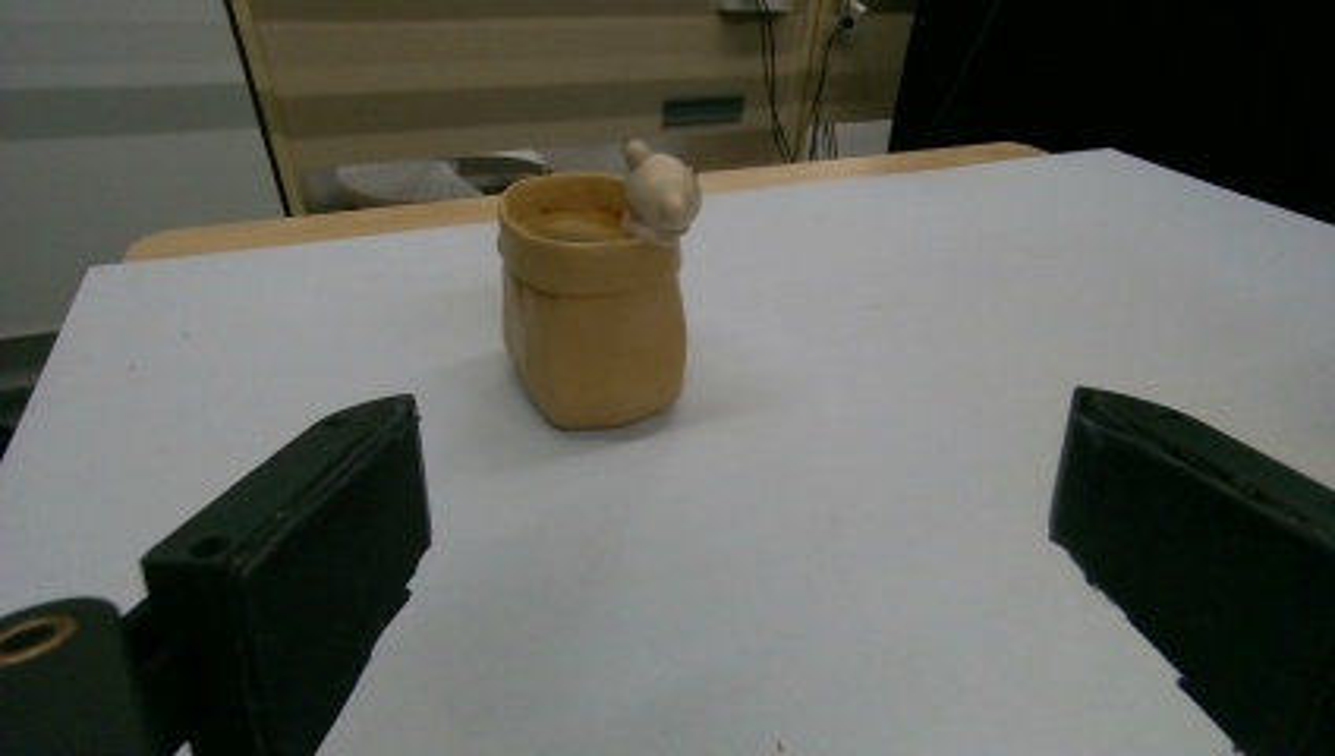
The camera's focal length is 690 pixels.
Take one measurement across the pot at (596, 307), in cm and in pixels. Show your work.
Actual size ≈ 10.8 cm
Edge pixels: (584, 173), (601, 427)
Apparent size = √((601 − 584)² + (427 − 173)²) = 255 px
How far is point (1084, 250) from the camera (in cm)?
44.6
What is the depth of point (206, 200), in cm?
120.8
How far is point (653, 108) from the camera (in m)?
1.518
